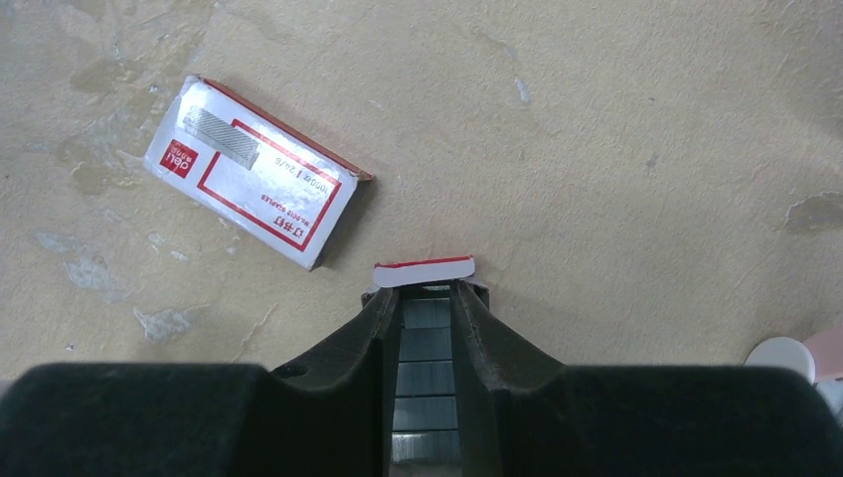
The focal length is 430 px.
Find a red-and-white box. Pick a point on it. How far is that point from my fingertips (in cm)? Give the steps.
Where the fingertips would meet: at (424, 289), depth ≈ 15.0 cm
Red-and-white box: at (247, 166), depth ≈ 14.4 cm
Forward = object depth - fingertip depth = 14.4 - 15.0 = -0.6 cm
Right of the fingertips ≈ -6.0 cm
Down from the fingertips ≈ -4.2 cm
Total distance = sqrt(forward^2 + right^2 + down^2) = sqrt((-0.6)^2 + (-6.0)^2 + (-4.2)^2) = 7.3 cm
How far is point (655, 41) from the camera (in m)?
0.150
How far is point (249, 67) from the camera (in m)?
0.157
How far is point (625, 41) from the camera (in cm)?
15.1
